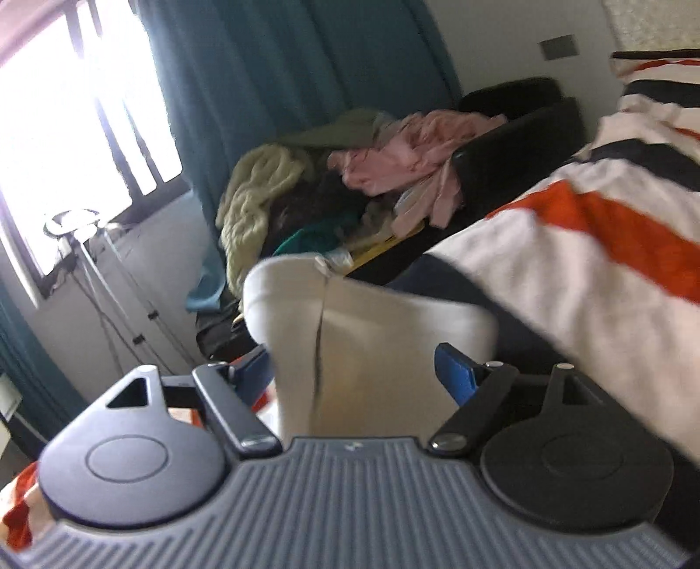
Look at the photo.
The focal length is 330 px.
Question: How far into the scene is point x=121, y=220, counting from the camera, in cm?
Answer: 120.1

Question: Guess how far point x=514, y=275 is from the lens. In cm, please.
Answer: 26.5

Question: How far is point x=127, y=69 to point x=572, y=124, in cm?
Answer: 194.8

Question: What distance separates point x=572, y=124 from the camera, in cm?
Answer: 92.4

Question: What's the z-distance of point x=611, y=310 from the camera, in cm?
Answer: 19.5

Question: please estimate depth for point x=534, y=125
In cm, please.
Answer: 82.7

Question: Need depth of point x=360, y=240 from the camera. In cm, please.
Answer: 92.5

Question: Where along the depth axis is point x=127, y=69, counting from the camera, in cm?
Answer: 103.4

